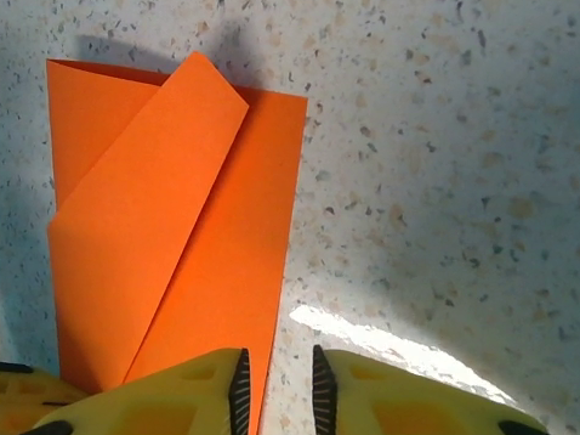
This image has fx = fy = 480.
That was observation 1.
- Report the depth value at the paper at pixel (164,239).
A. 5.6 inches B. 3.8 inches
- A. 5.6 inches
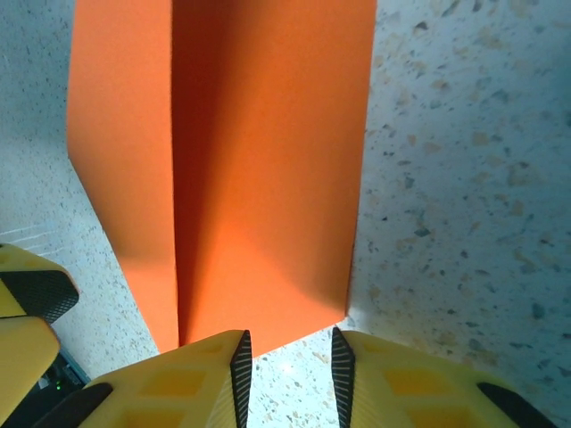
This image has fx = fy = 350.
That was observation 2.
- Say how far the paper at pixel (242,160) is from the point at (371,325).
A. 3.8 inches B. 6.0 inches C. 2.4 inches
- C. 2.4 inches
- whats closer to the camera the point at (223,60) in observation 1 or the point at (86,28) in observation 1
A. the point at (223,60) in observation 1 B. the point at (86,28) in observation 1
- A. the point at (223,60) in observation 1
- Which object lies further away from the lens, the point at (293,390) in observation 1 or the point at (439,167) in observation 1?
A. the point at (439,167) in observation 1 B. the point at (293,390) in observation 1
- B. the point at (293,390) in observation 1
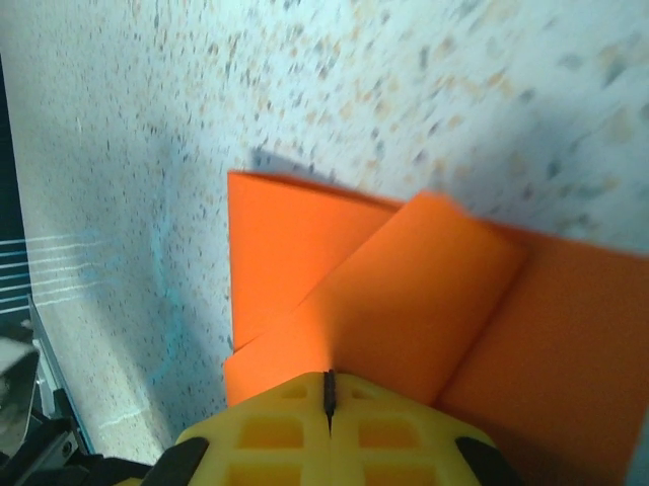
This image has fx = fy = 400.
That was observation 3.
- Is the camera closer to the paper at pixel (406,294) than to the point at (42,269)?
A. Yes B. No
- A. Yes
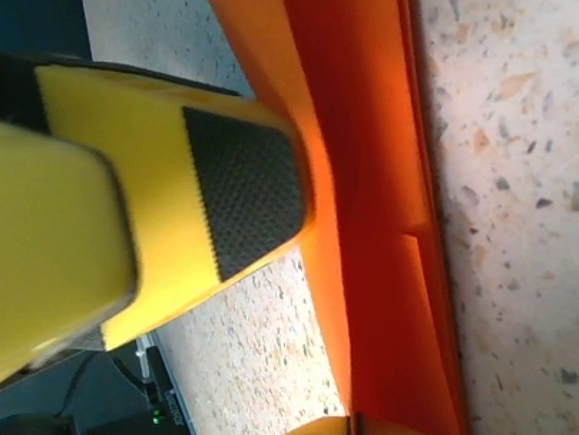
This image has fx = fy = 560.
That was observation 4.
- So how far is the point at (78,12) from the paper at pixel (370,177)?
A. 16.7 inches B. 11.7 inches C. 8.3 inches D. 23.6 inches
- D. 23.6 inches
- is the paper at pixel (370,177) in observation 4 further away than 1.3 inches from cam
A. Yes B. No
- A. Yes
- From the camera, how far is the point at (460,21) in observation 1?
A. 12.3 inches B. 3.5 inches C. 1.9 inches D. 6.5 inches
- B. 3.5 inches
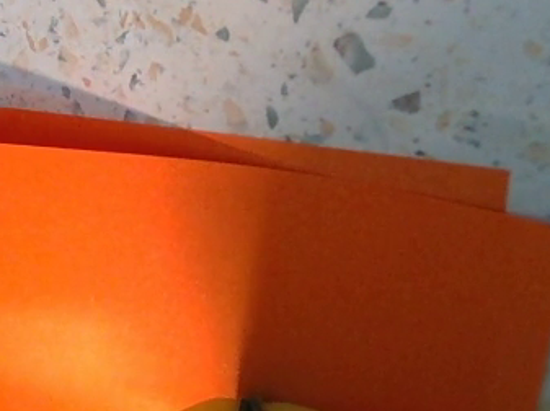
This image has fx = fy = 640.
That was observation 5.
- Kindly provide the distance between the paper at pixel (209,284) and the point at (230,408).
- 0.6 inches
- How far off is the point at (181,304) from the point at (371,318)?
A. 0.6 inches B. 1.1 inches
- B. 1.1 inches
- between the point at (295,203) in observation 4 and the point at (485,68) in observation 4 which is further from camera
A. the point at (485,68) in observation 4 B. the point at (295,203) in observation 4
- B. the point at (295,203) in observation 4
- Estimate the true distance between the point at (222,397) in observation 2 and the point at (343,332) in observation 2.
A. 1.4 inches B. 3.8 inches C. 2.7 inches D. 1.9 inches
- A. 1.4 inches
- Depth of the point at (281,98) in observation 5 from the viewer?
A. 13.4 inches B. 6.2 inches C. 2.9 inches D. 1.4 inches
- C. 2.9 inches
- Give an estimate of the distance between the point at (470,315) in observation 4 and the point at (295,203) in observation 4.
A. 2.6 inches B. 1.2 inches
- B. 1.2 inches
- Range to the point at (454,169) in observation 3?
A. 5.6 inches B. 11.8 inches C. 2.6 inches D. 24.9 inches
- C. 2.6 inches
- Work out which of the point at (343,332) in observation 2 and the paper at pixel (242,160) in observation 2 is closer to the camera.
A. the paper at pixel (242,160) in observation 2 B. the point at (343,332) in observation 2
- B. the point at (343,332) in observation 2
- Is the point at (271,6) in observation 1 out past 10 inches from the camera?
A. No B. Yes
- A. No
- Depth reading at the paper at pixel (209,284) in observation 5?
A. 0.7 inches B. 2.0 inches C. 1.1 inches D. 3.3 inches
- D. 3.3 inches
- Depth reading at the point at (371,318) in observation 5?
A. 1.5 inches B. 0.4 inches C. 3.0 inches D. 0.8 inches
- C. 3.0 inches
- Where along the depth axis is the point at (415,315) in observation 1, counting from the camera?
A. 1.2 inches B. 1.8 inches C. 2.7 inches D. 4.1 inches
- D. 4.1 inches
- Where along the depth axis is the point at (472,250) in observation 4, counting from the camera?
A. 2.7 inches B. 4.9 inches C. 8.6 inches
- A. 2.7 inches
